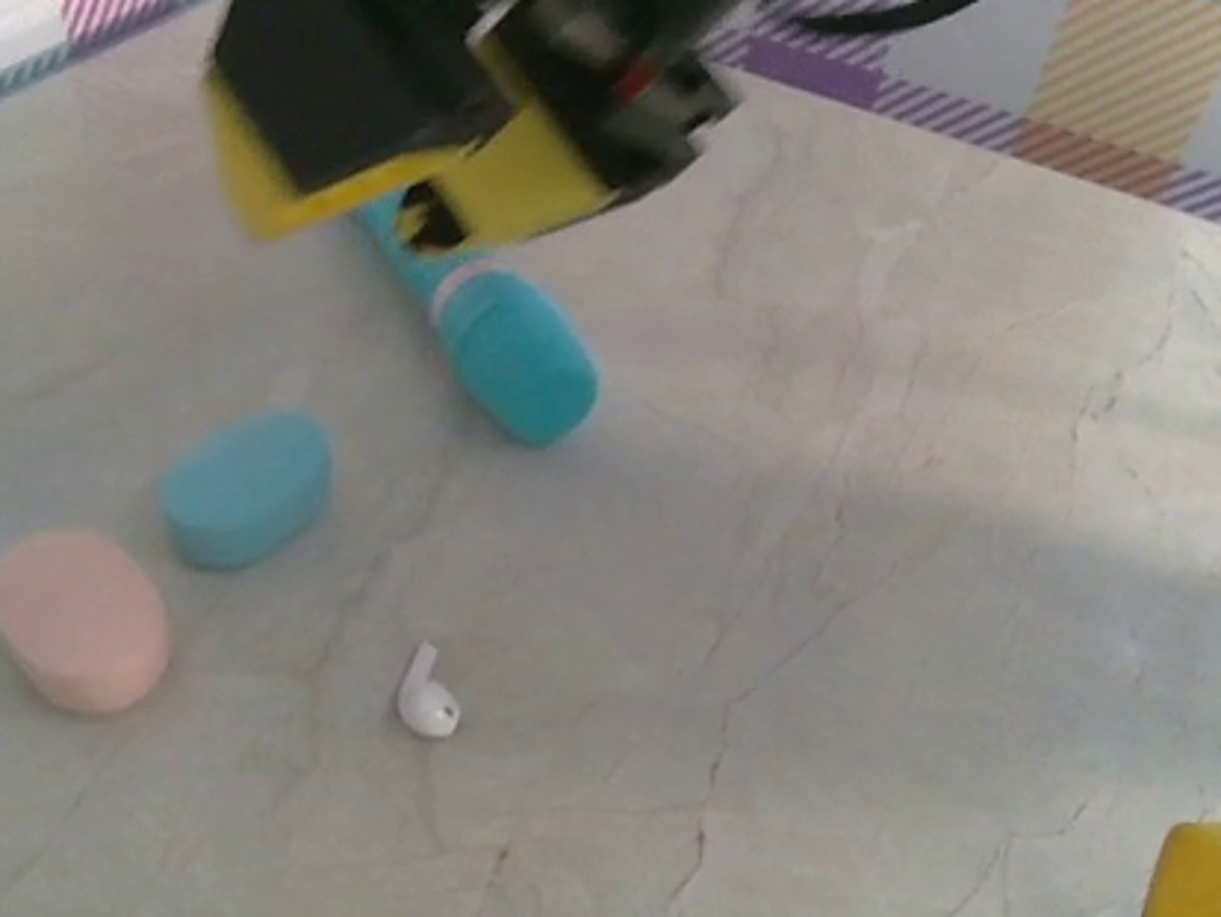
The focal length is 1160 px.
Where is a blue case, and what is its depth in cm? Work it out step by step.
Pixel: (246, 487)
Endpoints: (169, 530), (330, 450)
Span in pixels = √((330 − 169)² + (530 − 450)²) = 180 px
True span ≈ 5.7 cm
Depth = focal length × true span ÷ span in pixels = 1160 × 5.7 ÷ 180 = 36.7 cm
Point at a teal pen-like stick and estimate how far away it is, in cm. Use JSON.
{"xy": [496, 334], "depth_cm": 41.1}
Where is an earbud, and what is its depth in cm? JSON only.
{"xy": [426, 694], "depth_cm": 33.2}
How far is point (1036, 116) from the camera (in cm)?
67.7
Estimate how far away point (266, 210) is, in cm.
24.8
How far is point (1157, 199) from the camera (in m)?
0.669
